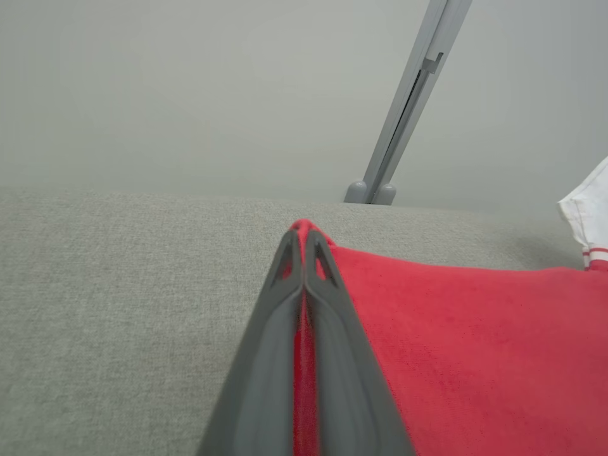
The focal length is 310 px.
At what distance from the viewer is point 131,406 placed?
0.470ft

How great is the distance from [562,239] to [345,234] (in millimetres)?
281

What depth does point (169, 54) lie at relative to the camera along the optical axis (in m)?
0.44

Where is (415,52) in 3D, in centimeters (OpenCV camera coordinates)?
(18.4, -29.0, 49.4)

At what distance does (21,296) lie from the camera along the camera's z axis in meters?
0.18

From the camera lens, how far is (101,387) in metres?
0.15

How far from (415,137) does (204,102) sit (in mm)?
394

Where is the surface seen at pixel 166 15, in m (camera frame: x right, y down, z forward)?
(-0.187, -0.291, 0.412)

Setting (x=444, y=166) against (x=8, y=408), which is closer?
(x=8, y=408)

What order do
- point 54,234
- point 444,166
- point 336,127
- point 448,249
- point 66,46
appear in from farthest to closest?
point 444,166
point 336,127
point 66,46
point 448,249
point 54,234

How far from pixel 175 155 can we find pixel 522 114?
674mm

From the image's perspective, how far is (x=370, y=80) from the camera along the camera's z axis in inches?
20.14

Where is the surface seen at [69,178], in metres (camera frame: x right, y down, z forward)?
(-0.417, -0.088, 0.552)

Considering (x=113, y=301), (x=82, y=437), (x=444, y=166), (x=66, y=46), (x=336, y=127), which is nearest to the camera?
(x=82, y=437)

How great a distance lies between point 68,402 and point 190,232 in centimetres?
13.5

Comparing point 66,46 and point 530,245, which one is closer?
point 530,245

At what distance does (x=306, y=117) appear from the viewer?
1.759 feet

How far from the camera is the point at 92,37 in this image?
0.41m

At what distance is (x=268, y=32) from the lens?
0.44m

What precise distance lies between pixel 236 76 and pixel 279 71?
0.221 ft

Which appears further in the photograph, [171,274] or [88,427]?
[171,274]

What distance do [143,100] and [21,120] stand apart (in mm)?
195

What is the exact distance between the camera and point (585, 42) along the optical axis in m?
0.52
